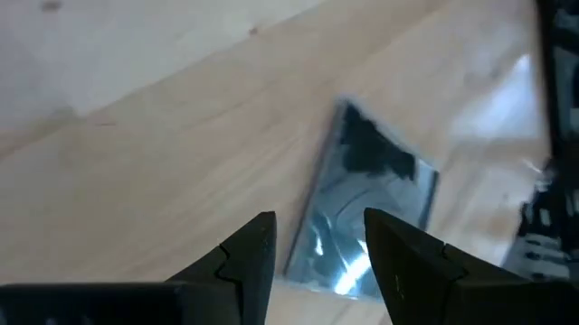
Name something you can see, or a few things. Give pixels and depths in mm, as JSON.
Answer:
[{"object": "case", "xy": [371, 181], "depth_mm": 218}]

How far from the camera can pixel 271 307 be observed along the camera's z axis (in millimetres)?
167

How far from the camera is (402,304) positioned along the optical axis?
0.258ft

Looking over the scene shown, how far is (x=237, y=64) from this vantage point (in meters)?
0.147

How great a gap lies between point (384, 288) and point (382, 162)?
0.483 ft

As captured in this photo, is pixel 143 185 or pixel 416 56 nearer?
pixel 143 185

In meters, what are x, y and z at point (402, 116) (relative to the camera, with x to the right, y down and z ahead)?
(0.091, -0.040, 0.241)

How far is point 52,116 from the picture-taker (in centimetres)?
10.3

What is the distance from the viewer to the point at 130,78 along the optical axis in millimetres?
118

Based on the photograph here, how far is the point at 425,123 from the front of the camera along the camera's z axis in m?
0.264

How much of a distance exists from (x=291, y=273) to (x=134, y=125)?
11.7 cm

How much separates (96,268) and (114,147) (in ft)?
0.157

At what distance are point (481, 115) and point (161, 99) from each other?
36.0 cm

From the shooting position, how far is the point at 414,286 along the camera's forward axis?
0.236 ft

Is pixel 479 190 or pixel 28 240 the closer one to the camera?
pixel 28 240

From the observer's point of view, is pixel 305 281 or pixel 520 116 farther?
pixel 520 116

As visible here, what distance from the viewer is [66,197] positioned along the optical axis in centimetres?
10.7

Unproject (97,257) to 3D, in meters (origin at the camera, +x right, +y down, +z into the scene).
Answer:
(-0.076, 0.036, 0.113)
